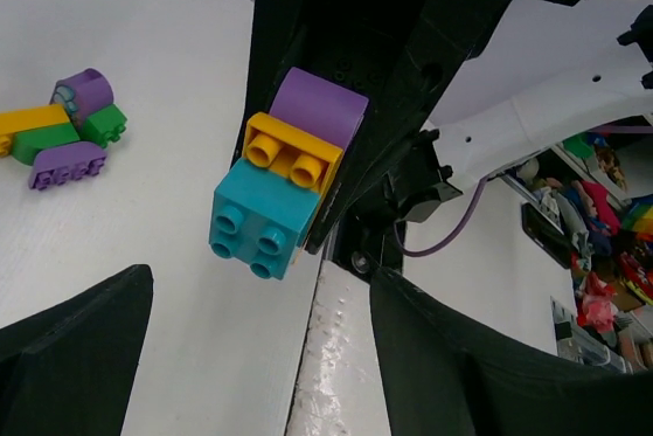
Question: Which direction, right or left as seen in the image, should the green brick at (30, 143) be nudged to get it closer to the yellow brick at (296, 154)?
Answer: right

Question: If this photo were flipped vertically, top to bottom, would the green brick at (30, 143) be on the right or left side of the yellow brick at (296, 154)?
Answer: left

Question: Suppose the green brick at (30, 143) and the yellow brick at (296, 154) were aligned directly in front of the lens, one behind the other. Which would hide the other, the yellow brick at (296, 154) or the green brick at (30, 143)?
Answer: the yellow brick

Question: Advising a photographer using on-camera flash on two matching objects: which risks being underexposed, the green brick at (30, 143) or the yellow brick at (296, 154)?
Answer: the green brick

